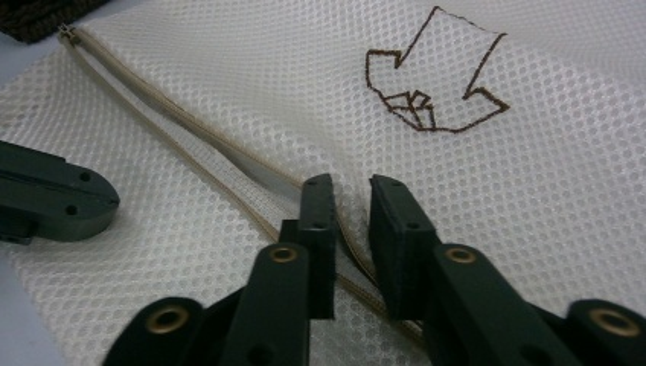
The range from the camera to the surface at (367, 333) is 3in.
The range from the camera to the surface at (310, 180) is 4in.
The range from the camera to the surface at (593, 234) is 4in.
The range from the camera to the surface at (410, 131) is 5in.
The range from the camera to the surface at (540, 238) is 4in.
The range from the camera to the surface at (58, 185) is 4in.
